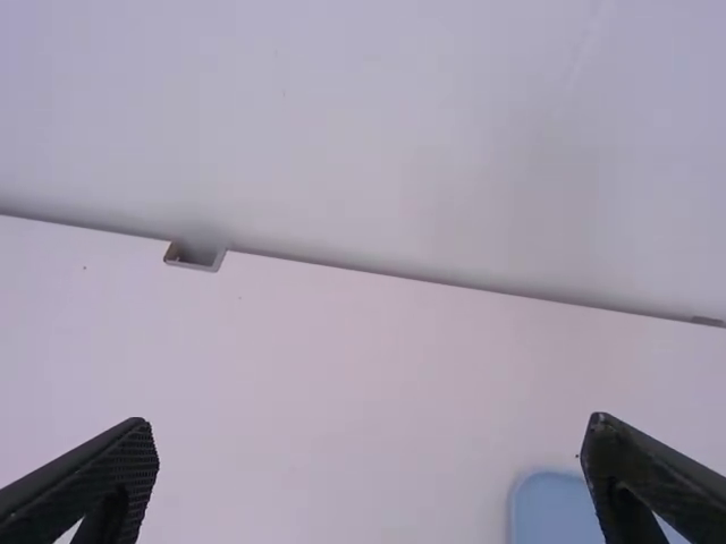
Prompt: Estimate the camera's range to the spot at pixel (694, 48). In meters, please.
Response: 0.28 meters.

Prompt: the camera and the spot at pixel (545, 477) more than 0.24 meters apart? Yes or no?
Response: Yes.

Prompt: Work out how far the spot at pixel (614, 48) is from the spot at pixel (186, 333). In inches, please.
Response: 17 inches.

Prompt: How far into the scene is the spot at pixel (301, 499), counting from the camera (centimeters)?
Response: 37 centimeters.

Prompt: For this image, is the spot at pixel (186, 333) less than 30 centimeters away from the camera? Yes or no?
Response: No.

